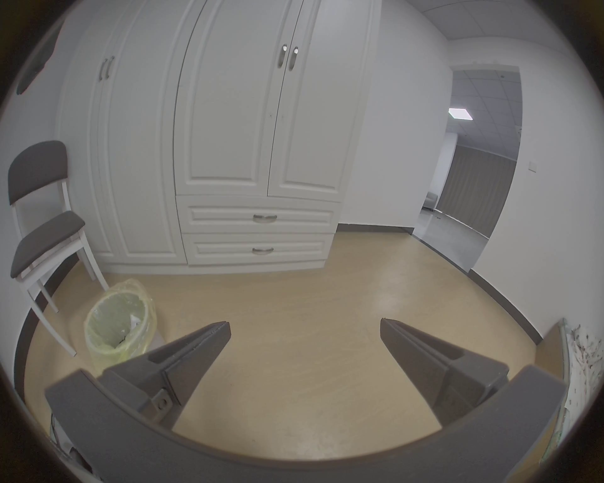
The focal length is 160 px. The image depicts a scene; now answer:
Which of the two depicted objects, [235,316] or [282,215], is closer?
[235,316]

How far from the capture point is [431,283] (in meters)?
1.066

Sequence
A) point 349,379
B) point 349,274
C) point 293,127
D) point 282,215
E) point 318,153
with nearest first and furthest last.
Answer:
point 349,379 → point 293,127 → point 318,153 → point 282,215 → point 349,274

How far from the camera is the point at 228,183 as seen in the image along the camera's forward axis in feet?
2.019

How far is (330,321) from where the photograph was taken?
0.698 meters

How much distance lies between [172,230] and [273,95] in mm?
719

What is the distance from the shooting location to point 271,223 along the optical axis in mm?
767

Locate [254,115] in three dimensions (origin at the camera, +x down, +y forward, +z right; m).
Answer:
(-0.481, 0.511, -0.180)

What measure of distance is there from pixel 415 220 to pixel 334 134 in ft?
6.345

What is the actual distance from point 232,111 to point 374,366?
1120 mm

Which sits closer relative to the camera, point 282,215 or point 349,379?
point 349,379

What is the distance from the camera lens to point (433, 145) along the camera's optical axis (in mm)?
1415

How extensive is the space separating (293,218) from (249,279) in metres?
0.407

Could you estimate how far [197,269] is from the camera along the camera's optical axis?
777 mm

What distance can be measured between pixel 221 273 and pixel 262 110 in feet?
2.645

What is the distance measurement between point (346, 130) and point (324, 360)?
0.966 m

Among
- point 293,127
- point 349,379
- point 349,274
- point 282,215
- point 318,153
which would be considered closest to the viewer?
point 349,379

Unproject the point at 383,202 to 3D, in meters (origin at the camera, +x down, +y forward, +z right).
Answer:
(-0.422, 1.608, 0.865)

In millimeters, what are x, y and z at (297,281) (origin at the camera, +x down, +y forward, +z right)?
(225, 906, -27)

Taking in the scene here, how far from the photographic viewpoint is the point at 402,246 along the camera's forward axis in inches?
63.08

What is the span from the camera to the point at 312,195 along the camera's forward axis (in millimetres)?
760

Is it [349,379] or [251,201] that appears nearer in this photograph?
[349,379]

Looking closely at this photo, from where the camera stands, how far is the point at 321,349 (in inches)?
22.53
